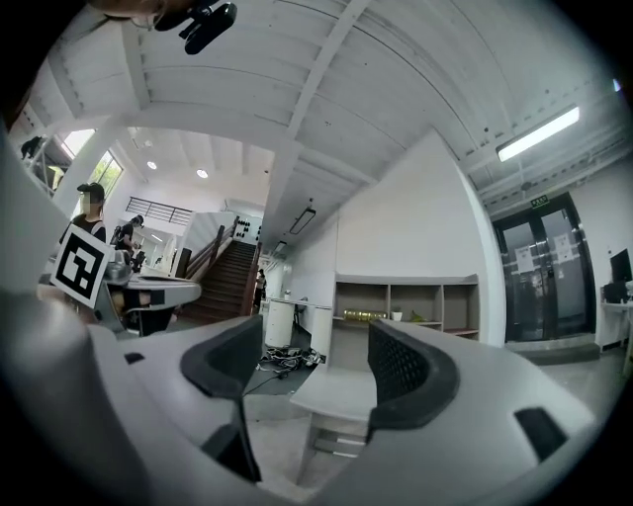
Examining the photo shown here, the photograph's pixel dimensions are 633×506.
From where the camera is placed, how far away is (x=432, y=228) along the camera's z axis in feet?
3.364

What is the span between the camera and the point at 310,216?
2.578 metres

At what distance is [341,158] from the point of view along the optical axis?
1.652 metres

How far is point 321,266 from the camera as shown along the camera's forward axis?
2829mm

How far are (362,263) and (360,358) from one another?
3.825 feet

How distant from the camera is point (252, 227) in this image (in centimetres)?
791.7

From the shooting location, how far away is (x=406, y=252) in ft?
4.017

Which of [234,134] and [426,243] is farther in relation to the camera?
[234,134]

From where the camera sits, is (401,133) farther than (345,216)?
No

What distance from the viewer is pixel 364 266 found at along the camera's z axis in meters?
1.735

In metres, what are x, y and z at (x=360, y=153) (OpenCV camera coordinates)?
(0.545, -1.172, 1.610)

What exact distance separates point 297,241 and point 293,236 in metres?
0.382

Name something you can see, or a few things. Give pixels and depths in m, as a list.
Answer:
- book (366,317): 0.700 m

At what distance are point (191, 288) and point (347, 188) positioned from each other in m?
2.320

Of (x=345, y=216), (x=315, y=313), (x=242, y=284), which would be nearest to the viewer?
(x=315, y=313)

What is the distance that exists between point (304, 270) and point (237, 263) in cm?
243.9

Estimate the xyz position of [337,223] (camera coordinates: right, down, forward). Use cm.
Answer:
(38.6, -45.0, 261.8)

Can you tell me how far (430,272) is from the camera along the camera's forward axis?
3.203 feet
